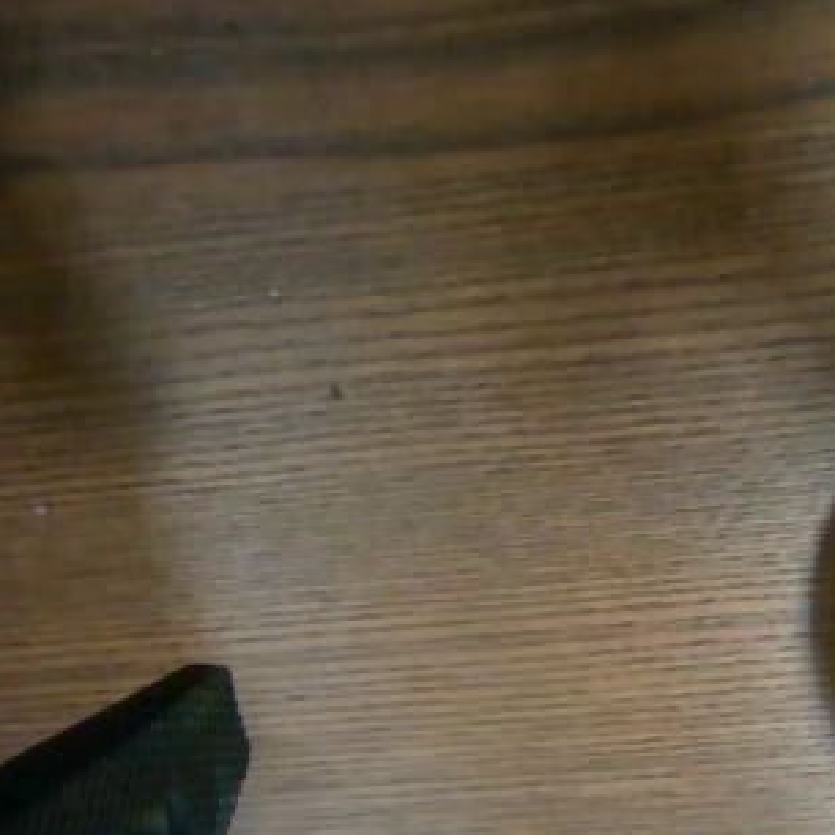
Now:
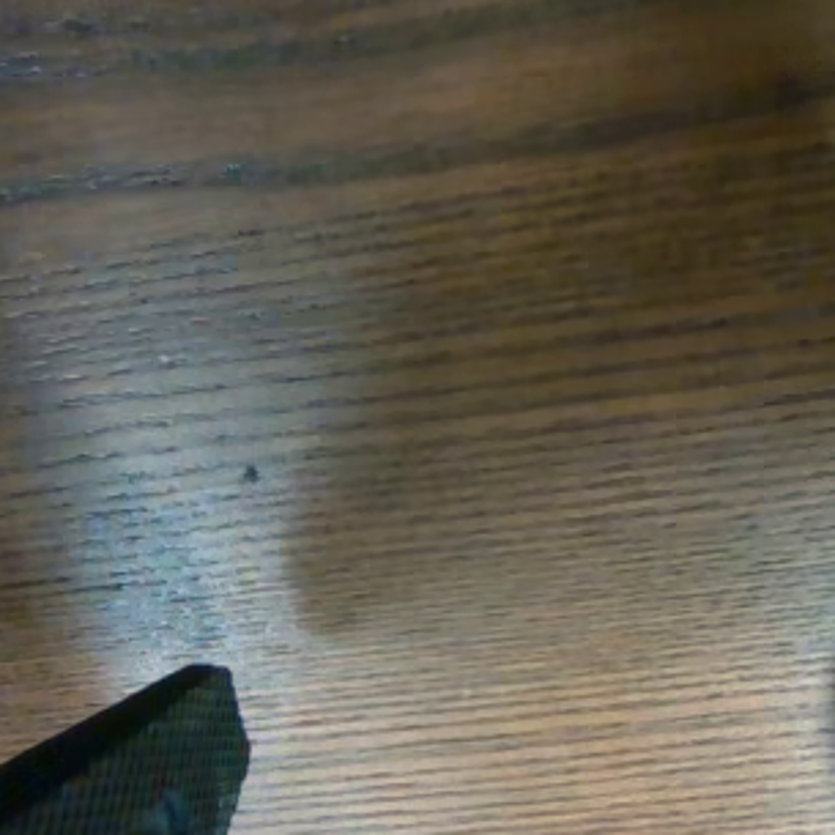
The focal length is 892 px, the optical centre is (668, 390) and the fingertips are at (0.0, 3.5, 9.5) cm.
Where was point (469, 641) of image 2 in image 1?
[505, 546]
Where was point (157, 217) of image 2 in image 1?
[280, 178]
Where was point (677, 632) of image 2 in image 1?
[679, 542]
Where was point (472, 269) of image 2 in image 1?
[528, 227]
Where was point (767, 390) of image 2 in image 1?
[760, 334]
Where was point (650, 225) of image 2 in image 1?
[670, 196]
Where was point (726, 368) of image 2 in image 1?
[727, 315]
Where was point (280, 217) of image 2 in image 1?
[377, 181]
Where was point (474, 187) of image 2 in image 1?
[534, 162]
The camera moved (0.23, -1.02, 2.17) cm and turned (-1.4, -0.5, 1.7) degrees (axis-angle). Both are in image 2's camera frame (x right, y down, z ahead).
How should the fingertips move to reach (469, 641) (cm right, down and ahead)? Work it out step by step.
In image 1: (505, 546)
Lens distortion: small
Corrected for the turn = (505, 546) rotated by (1.4, 0.5, -1.7) degrees = (518, 528)
Shift in y = 528 − 641 = -113 px
Pixels from centre = 528 − 390 = 138 px
Depth = (focal length × move down − pixels from centre × move ahead) ÷ shift = (892 × (-1.02) − 138 × 2.17) ÷ (-113) = (-909.84 − 299.46) ÷ (-113) = -1209.3 ÷ (-113) = 10.7 cm
Right of the camera = (x − centre x) × depth ÷ focal length = (469 − 668) × 10.7 ÷ 892 = -2.4 cm
Down from the camera = (y − centre y) × depth ÷ focal length = (641 − 390) × 10.7 ÷ 892 = 3.0 cm
From the fingertips = (right, down, depth) − fingertips = (-2.4, 3.0, 10.7) − (0.0, 3.5, 9.5) = (-2.4, -0.5, 1.2) cm
Between the fingers? maybe
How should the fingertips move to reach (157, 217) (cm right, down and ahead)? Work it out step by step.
In image 1: (280, 178)
Lens distortion: small
Corrected for the turn = (280, 178) rotated by (1.4, 0.5, -1.7) degrees = (280, 167)
Shift in x = 280 − 157 = 123 px
Pixels from centre = 280 − 668 = -388 px
Depth = (focal length × move right − pixels from centre × move ahead) ÷ shift = (892 × 0.23 − (-388) × 2.17) ÷ 123 = (205.16 − (-841.96)) ÷ 123 = 1047.12 ÷ 123 = 8.5 cm
Right of the camera = (x − centre x) × depth ÷ focal length = (157 − 668) × 8.5 ÷ 892 = -4.9 cm
Down from the camera = (y − centre y) × depth ÷ focal length = (217 − 390) × 8.5 ÷ 892 = -1.6 cm
From the fingertips = (right, down, depth) − fingertips = (-4.9, -1.6, 8.5) − (0.0, 3.5, 9.5) = (-4.9, -5.1, -1.0) cm
Between the fingers? no
